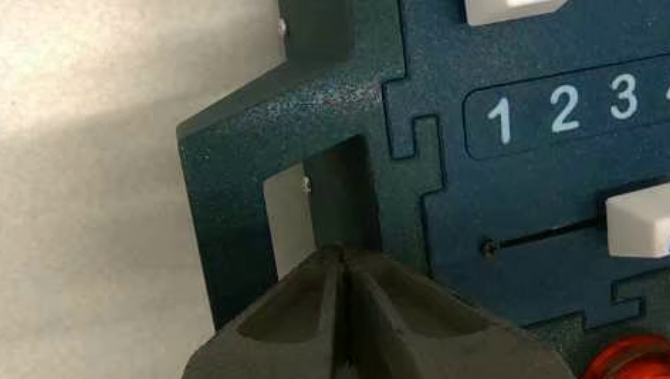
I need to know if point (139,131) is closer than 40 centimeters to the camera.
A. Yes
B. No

A. Yes

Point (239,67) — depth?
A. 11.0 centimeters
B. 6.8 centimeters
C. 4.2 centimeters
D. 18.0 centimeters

D. 18.0 centimeters

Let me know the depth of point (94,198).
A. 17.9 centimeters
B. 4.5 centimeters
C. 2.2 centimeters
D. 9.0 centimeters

A. 17.9 centimeters

